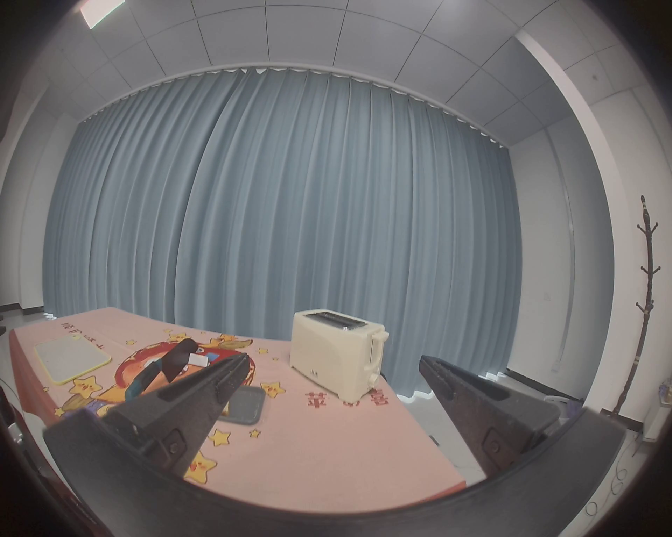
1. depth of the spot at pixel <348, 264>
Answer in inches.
47.3
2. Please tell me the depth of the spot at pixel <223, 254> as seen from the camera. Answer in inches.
42.9
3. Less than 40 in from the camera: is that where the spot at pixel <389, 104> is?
no
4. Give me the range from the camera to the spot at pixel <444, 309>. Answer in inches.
51.2
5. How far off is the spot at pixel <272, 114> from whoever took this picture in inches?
43.1
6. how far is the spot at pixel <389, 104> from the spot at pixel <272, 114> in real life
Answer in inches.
40.0
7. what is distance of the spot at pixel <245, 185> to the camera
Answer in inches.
42.3
